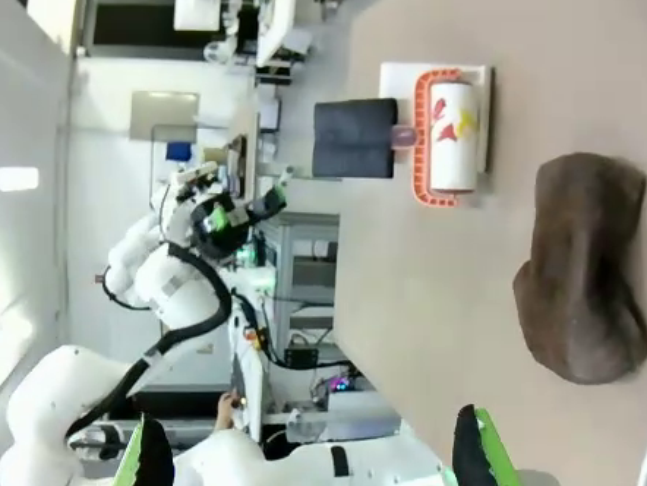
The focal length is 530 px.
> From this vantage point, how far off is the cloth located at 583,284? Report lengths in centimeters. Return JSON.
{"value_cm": 32.8}
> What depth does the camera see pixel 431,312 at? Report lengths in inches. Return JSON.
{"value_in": 24.7}
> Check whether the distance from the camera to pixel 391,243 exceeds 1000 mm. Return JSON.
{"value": false}
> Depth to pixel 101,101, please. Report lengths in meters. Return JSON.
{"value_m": 5.322}
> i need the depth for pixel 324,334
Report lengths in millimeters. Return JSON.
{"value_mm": 2455}
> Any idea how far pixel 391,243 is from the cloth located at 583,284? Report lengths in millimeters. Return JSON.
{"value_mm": 427}
